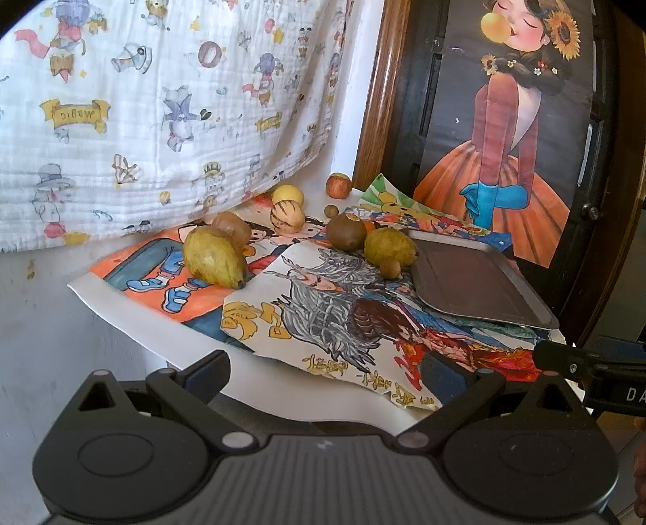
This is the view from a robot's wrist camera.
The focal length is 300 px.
Determine whether pixel 420,200 is positioned farther from the camera than pixel 319,459. Reply YES or NO.
YES.

From this vantage point, how far off is pixel 158,263?
28.2 cm.

how far away is pixel 416,57 from the camera in this shot
78.7 cm.

Could you figure out which of pixel 381,341 and pixel 274,220 is farther away?
Pixel 274,220.

Give me the depth of pixel 186,301.
24.2 cm.

